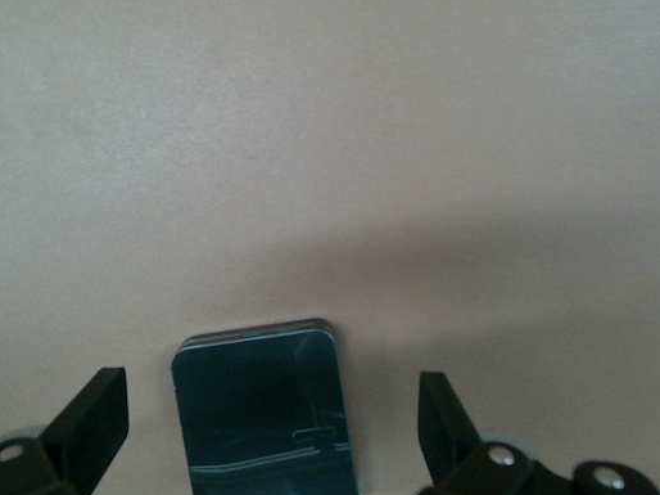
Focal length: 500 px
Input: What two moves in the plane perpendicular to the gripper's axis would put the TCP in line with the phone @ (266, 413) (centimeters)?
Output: left 0.7 cm, down 3.6 cm
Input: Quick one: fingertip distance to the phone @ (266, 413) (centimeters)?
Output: 5.8 cm
